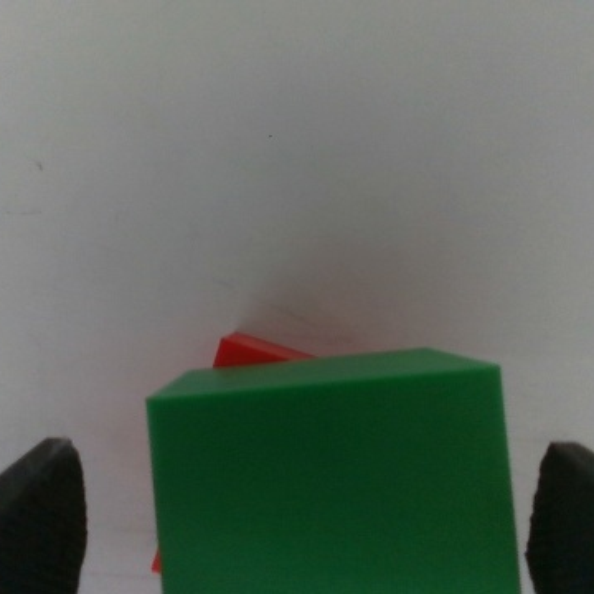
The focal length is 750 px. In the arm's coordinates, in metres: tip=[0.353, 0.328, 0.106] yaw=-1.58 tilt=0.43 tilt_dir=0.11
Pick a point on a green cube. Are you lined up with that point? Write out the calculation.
Green cube: at (334, 479)
Going straight down, the gripper lands at: (307, 495)
Gap right in the picture ~ 0.004 m
Gap up in the picture ~ 0.004 m
Picture right, in the arm's axes = (cos(yaw), sin(yaw)) = (cos(-1.58), sin(-1.58)) = (-0.009, -1.000)
Picture up, in the arm's axes = (-sin(yaw), cos(yaw)) = (1.000, -0.009)
Move = gap right * picture right + gap up * picture up = 0.004 * (-0.009, -1.000) + 0.004 * (1.000, -0.009) = (0.004, -0.004) m
Target = tip + move = (0.353, 0.328) + (0.004, -0.004) = (0.357, 0.324) m
Length of the move = sqrt(0.004**2 + (-0.004)**2) = 0.006 m
Lined up (within 0.02 m)? 0.006 < 0.02, so yes
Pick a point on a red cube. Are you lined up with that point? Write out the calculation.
Red cube: at (264, 350)
Going straight down, the gripper lands at: (307, 495)
Gap right in the picture ~ -0.011 m
Gap up in the picture ~ 0.023 m
Picture right, in the arm's axes = (cos(yaw), sin(yaw)) = (cos(-1.58), sin(-1.58)) = (-0.009, -1.000)
Picture up, in the arm's axes = (-sin(yaw), cos(yaw)) = (1.000, -0.009)
Move = gap right * picture right + gap up * picture up = -0.011 * (-0.009, -1.000) + 0.023 * (1.000, -0.009) = (0.023, 0.011) m
Target = tip + move = (0.353, 0.328) + (0.023, 0.011) = (0.376, 0.339) m
Length of the move = sqrt(0.023**2 + 0.011**2) = 0.025 m
Lined up (within 0.02 m)? 0.025 >= 0.02, so no
